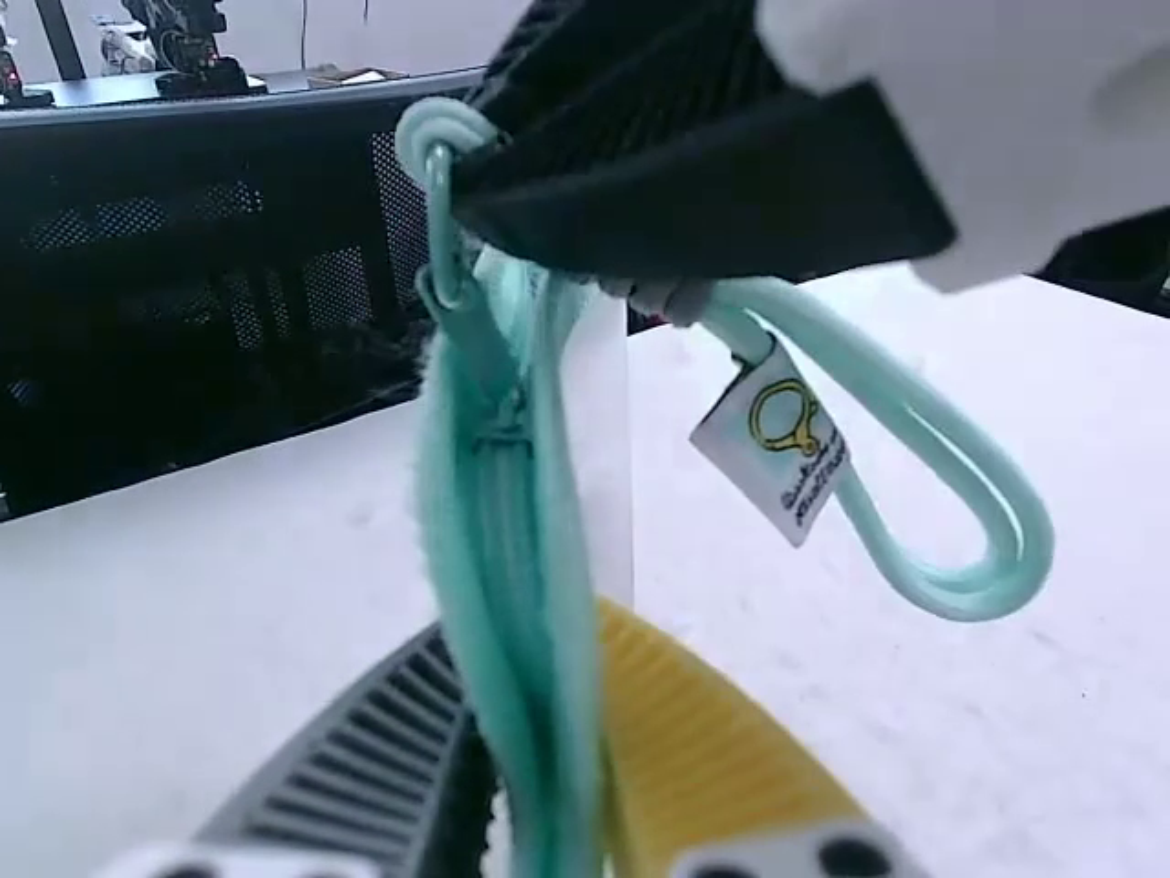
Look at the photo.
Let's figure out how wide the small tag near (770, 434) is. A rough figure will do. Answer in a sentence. Side to side, the width of the small tag near (770, 434) is about 22 mm.
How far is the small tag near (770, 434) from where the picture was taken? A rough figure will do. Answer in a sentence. The range from the camera to the small tag near (770, 434) is 156 mm.
